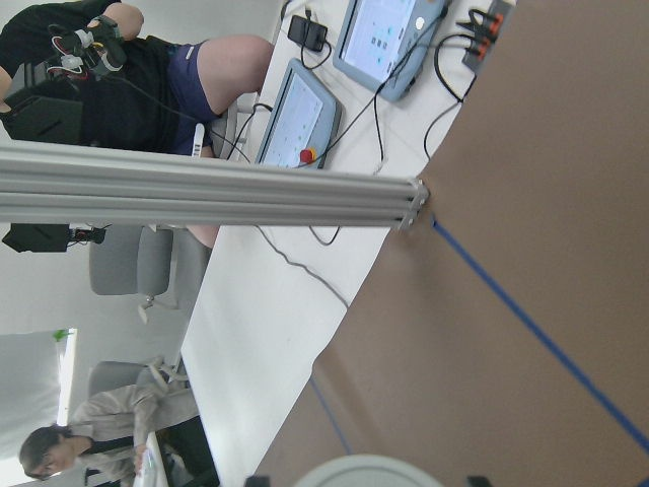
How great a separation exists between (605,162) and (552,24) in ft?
0.52

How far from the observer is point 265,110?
3.880ft

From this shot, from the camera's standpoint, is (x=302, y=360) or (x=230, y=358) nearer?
(x=302, y=360)

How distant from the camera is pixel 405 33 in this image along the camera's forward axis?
75.8 centimetres

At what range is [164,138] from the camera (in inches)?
59.13

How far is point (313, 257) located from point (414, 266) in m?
0.42

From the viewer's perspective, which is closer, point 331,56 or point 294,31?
point 331,56

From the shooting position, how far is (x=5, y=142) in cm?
36.4

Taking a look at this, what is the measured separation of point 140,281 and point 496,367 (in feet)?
8.29

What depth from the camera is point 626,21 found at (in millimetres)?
429

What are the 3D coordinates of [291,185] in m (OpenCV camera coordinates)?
(-0.037, -0.061, 0.501)

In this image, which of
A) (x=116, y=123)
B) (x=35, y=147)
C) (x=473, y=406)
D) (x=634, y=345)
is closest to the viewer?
(x=35, y=147)

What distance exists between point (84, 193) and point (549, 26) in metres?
0.48

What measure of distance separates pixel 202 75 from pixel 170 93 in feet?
0.55

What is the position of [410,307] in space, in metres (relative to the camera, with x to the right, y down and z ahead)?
(0.118, 0.092, 0.656)

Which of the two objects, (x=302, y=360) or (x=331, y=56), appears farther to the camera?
(x=302, y=360)

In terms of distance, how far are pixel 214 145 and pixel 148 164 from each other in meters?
1.18

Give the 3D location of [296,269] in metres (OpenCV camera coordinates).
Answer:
(-0.069, 0.064, 1.101)

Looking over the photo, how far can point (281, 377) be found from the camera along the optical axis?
1.16 meters

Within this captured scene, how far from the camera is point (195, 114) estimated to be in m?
1.50

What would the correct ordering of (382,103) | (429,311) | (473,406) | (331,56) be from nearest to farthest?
(473,406)
(429,311)
(382,103)
(331,56)

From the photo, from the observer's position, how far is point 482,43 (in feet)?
2.06

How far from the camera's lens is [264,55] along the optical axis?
125.1cm
